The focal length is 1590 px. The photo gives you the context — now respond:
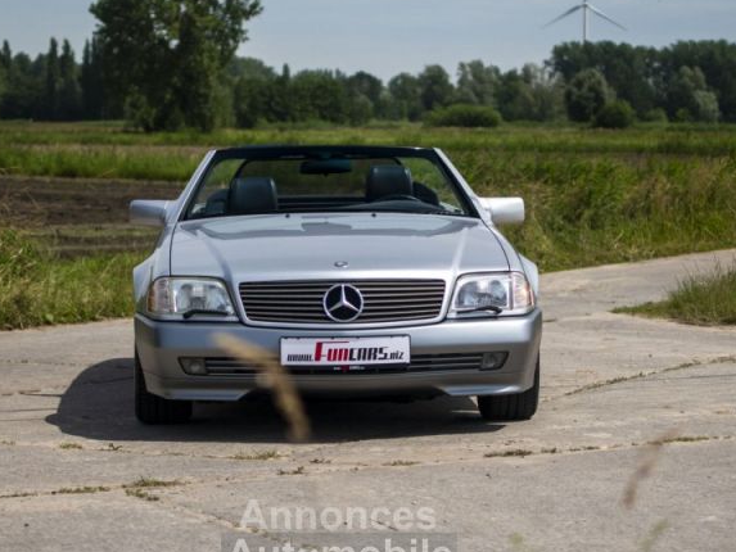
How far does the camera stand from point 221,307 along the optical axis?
7.16 metres

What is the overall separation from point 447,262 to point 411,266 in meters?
0.19

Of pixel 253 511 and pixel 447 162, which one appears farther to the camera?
pixel 447 162

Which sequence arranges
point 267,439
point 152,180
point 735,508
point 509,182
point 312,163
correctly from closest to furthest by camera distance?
point 735,508, point 267,439, point 312,163, point 509,182, point 152,180

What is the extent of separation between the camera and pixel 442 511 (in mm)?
5554

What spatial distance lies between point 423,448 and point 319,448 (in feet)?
1.49

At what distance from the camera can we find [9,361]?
10.1 meters

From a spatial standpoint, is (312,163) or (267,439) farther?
(312,163)

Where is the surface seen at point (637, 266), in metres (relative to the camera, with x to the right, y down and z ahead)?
(2.86, -0.10, 16.96)

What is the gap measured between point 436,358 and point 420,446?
391mm

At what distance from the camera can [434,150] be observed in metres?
9.12

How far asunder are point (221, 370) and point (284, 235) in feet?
3.18

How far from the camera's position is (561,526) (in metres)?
5.32

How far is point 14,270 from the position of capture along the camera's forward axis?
13.3 meters

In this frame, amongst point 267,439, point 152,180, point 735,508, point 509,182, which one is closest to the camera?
point 735,508

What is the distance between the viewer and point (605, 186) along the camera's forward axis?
2033 cm

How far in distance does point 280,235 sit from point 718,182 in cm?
1473

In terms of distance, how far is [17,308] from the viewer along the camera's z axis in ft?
40.1

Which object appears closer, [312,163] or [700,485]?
[700,485]

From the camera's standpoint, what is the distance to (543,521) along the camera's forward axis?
5396mm

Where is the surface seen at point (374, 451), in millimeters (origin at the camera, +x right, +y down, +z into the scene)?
(28, 755, 6863)

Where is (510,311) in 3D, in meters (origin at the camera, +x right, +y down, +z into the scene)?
(0.65, 0.16, 7.27)

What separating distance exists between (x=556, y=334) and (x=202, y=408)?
377 centimetres
